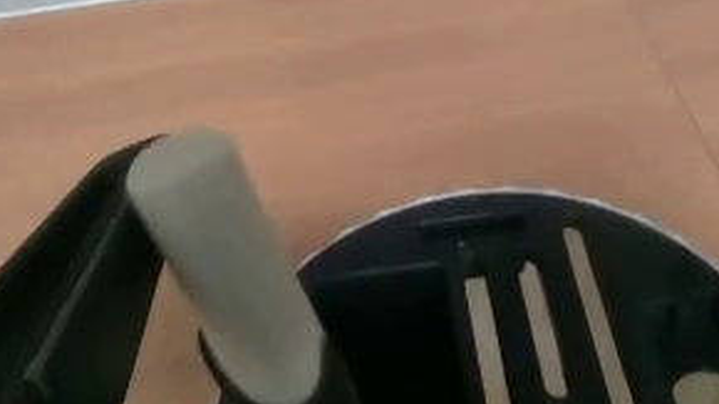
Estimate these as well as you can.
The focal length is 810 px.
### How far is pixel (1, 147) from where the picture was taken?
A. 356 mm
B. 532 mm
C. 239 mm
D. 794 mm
B

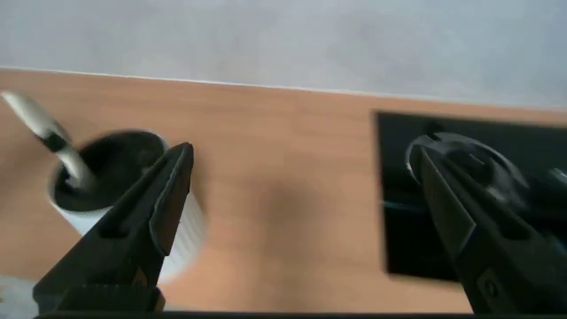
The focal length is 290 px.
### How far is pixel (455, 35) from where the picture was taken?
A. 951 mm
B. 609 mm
B

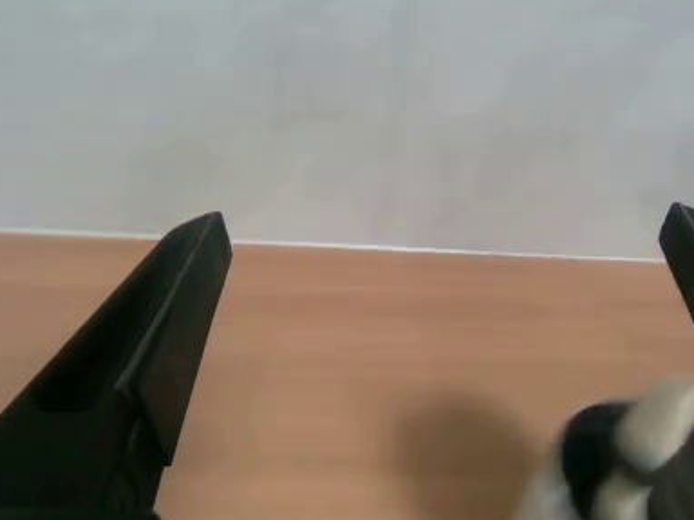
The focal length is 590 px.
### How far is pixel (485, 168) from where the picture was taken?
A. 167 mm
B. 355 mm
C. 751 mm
C

